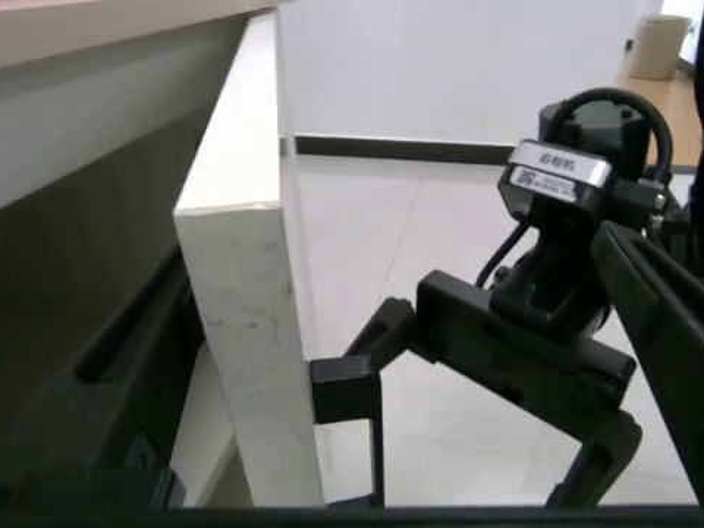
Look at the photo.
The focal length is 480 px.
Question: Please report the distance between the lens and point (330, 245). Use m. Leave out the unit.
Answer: 1.55

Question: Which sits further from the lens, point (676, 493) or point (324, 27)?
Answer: point (324, 27)

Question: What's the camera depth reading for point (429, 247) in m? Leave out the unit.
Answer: 1.50

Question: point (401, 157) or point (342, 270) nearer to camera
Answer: point (342, 270)

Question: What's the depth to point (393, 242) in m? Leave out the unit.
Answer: 1.54

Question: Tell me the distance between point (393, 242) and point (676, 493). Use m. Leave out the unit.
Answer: 0.99

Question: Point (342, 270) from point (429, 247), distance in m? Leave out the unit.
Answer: 0.28

